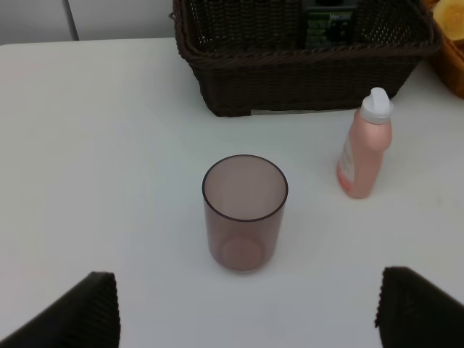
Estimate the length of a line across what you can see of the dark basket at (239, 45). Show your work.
Physical size ~ 26.3 cm
Edges: (183, 58), (423, 58)
Apparent size = 423 - 183 = 240 px
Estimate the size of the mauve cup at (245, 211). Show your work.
Physical size ~ 10.5 cm
Edges: (245, 155), (245, 270)
Apparent size = 270 - 155 = 115 px
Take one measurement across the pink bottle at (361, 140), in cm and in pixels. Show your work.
Physical size ~ 4.1 cm
Edges: (347, 136), (385, 149)
Apparent size = sqrt((385 - 347)**2 + (149 - 136)**2) = 40 px
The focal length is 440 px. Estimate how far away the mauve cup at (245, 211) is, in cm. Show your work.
Depth = focal length * physical size / apparent size = 440 * 10.5 / 115 = 40.2 cm
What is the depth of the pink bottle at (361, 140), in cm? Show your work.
Depth = focal length * physical size / apparent size = 440 * 4.1 / 40 = 45.1 cm
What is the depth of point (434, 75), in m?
0.615
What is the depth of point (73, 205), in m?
0.458
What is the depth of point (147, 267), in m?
0.414
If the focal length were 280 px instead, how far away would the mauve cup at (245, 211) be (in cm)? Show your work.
Depth = focal length * physical size / apparent size = 280 * 10.5 / 115 = 25.6 cm
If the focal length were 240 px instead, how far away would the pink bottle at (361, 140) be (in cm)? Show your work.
Depth = focal length * physical size / apparent size = 240 * 4.1 / 40 = 24.6 cm
